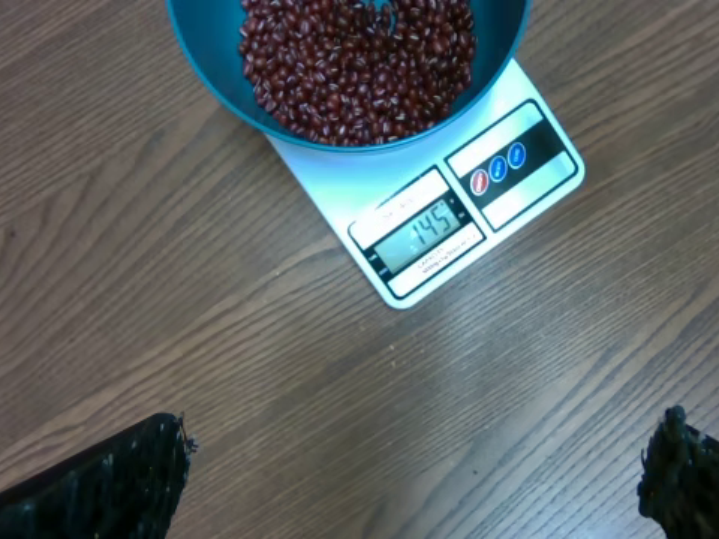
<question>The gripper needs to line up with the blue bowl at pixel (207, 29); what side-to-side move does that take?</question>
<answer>left: 10.8 cm</answer>
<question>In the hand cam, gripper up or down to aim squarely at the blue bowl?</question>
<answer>up</answer>
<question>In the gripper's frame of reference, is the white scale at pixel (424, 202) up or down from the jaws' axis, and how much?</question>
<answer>down: 2.2 cm</answer>
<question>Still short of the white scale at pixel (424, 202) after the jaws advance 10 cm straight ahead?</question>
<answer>yes</answer>
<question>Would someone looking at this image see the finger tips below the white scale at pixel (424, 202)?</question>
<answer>yes</answer>
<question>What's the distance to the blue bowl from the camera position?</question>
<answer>24.2 cm</answer>
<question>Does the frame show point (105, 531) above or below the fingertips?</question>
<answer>below</answer>
